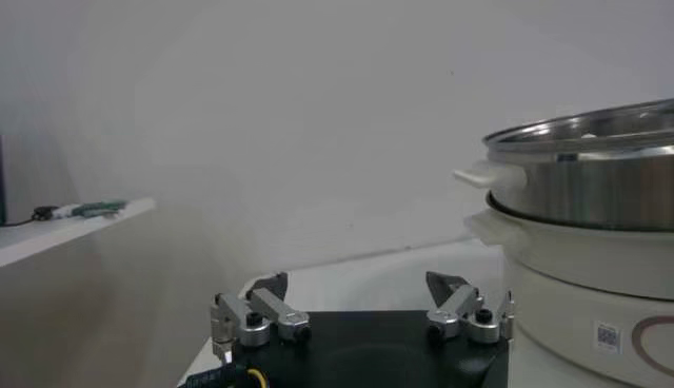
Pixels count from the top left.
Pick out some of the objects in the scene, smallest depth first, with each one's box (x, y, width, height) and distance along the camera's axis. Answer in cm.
- stainless steel steamer basket: [455, 99, 219, 132], 25.2 cm
- white electric steamer pot: [455, 100, 219, 287], 27.7 cm

